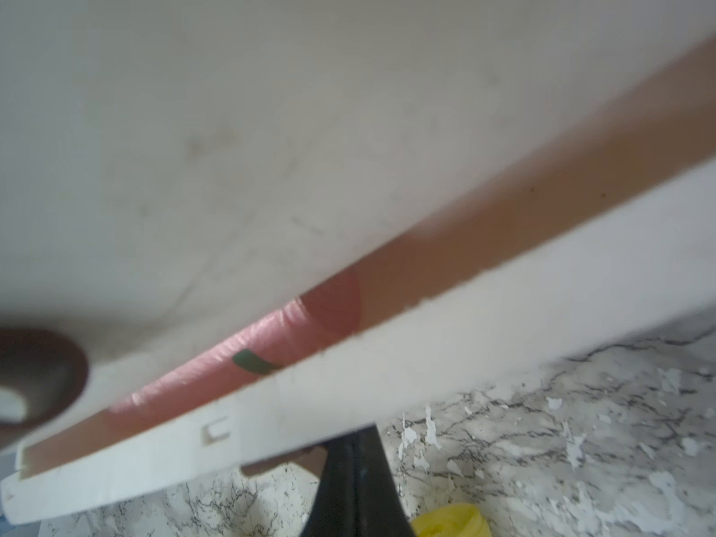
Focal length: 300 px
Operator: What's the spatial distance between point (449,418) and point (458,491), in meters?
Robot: about 0.036 m
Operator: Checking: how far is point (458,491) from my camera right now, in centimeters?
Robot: about 17.6 cm
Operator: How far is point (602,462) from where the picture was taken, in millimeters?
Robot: about 151 mm
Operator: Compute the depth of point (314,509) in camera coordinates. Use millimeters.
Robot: about 62 mm
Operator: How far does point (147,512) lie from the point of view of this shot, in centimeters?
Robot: about 29.7 cm
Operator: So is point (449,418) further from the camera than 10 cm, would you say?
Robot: yes
